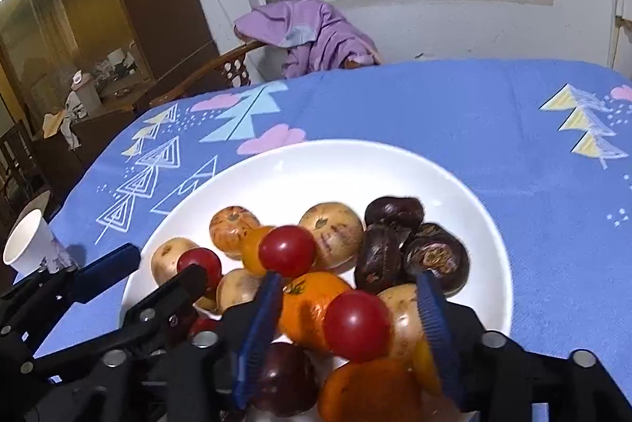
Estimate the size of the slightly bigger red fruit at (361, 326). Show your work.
Physical size ≈ 2.9 cm
Endpoints: (323, 321), (391, 331)
Apparent size = sqrt((391 - 323)^2 + (331 - 321)^2) = 69 px
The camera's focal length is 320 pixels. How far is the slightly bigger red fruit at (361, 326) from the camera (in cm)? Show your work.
Depth = focal length * physical size / apparent size = 320 * 2.9 / 69 = 13.4 cm
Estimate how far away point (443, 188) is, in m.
0.21
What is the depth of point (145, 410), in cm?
6.1
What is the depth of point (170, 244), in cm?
19.8
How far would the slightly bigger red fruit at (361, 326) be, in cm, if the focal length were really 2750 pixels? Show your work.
Depth = focal length * physical size / apparent size = 2750 * 2.9 / 69 = 115.6 cm
